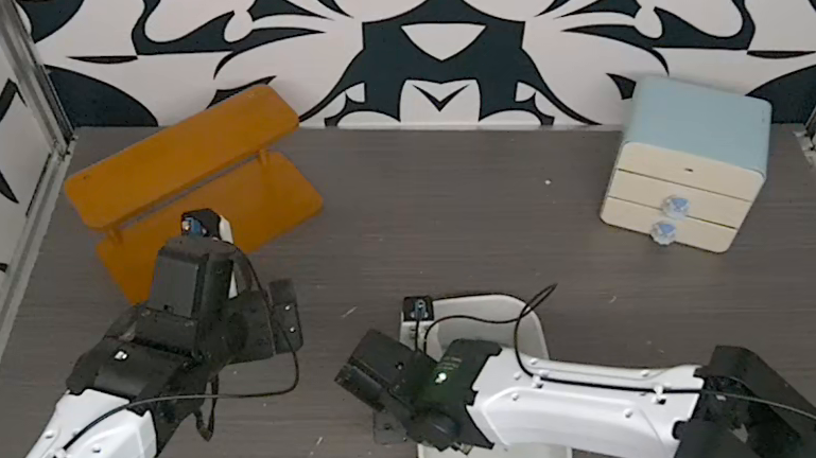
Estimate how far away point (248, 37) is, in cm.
113.9
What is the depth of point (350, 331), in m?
1.015
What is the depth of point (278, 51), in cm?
114.8
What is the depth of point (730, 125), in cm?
102.0
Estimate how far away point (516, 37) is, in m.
1.144
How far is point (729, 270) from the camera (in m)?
1.067
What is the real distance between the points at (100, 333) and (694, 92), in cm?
80.0
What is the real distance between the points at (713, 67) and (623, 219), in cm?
29.7
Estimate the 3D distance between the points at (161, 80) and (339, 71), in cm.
26.2
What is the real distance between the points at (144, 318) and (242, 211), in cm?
51.0
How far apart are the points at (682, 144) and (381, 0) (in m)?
0.439
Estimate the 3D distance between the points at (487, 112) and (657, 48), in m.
0.263
